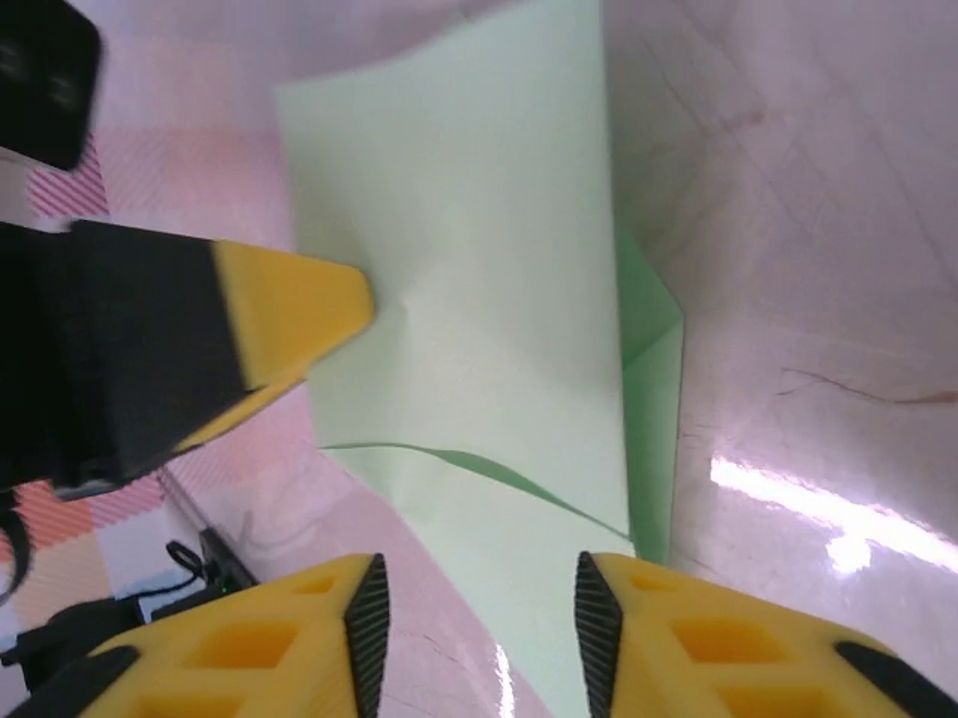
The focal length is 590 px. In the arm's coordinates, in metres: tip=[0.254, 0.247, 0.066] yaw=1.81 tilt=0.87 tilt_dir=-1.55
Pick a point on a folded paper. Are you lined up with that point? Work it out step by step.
Folded paper: at (479, 286)
Spot straight below the gripper: (680, 468)
Error right in the picture ≈ -0.048 m
Error up in the picture ≈ 0.036 m
Picture right, in the arm's axes = (cos(yaw), sin(yaw)) = (cos(1.81), sin(1.81)) = (-0.237, 0.972)
Picture up, in the arm's axes = (-sin(yaw), cos(yaw)) = (-0.972, -0.237)
Move = error right × picture right + error up × picture up = -0.048 × (-0.237, 0.972) + 0.036 × (-0.972, -0.237) = (-0.024, -0.055) m
Goal = tip + move = (0.254, 0.247) + (-0.024, -0.055) = (0.230, 0.192) m
Distance to move = √((-0.024)² + (-0.055)²) = 0.060 m
Lined up (within 0.02 m)? 0.060 ≥ 0.02, so no
